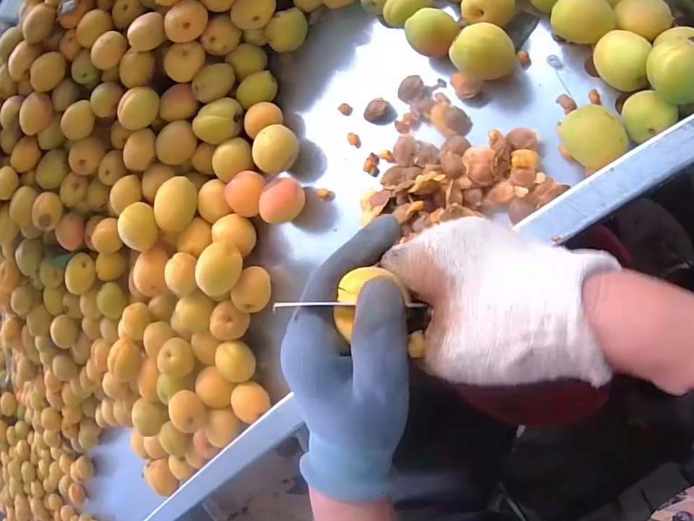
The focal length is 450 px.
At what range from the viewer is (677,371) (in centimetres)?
14.0

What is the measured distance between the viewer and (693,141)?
20.5 cm

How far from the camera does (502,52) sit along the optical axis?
291 mm

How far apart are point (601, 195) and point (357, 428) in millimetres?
191

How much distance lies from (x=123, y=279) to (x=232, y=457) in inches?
9.85

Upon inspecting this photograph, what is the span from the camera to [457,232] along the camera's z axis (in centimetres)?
20.1

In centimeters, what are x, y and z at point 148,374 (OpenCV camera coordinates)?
(-22.3, 10.6, 45.0)

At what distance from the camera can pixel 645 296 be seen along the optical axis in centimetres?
15.2

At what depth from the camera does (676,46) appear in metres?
0.198

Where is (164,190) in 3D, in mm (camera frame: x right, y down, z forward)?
(-182, -72, 416)

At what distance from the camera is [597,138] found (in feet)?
0.817

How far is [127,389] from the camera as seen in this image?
1.677 feet

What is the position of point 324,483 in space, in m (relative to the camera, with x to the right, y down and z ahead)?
(-0.020, 0.124, 0.239)

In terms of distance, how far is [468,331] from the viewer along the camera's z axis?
18.1cm
